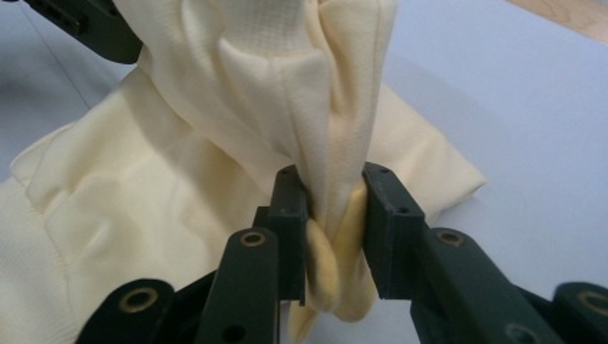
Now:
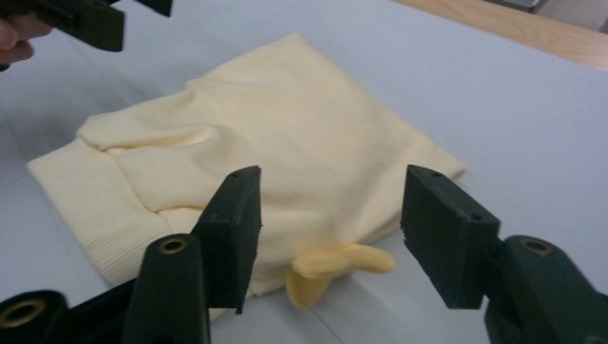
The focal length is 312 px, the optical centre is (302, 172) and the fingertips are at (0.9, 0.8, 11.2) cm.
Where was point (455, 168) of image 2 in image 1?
[471, 178]
